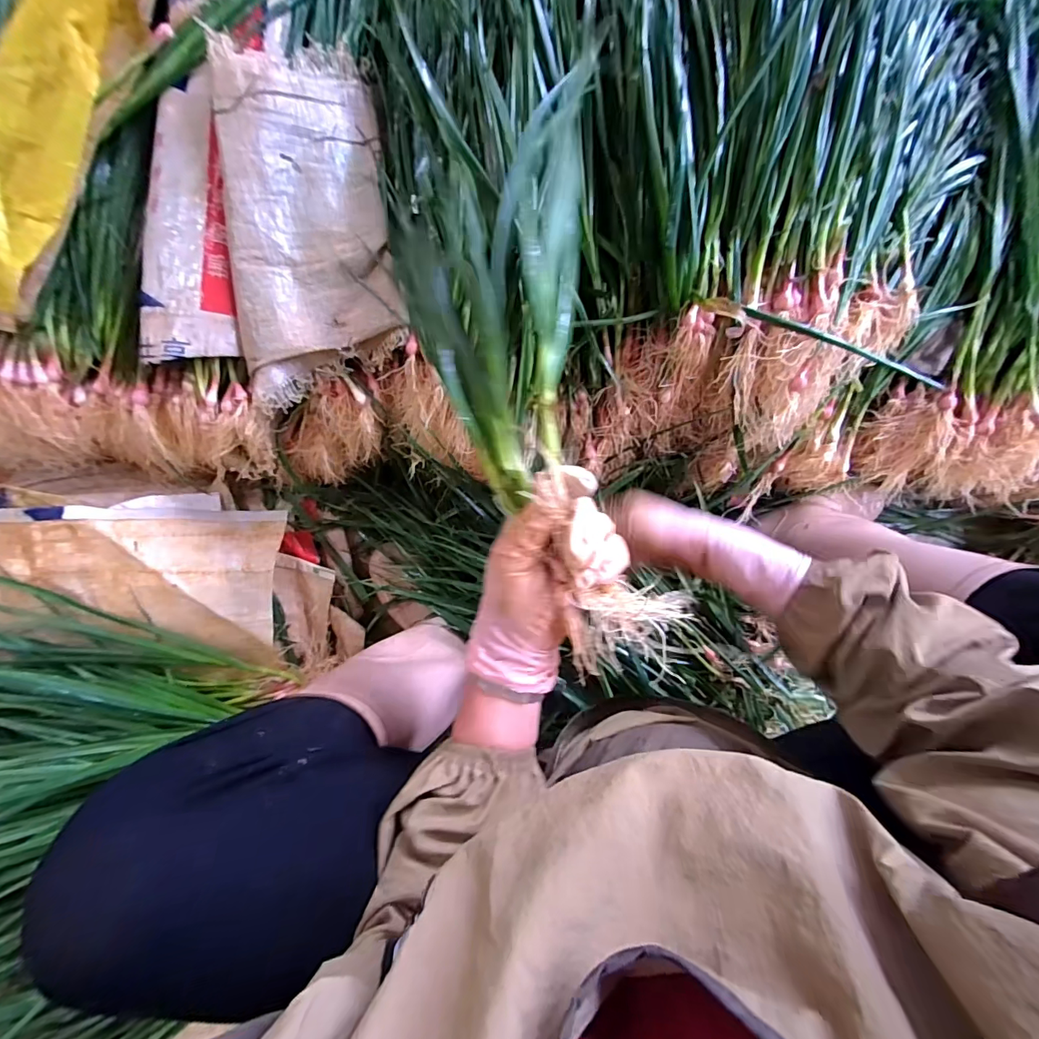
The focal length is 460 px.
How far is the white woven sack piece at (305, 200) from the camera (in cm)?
50.2
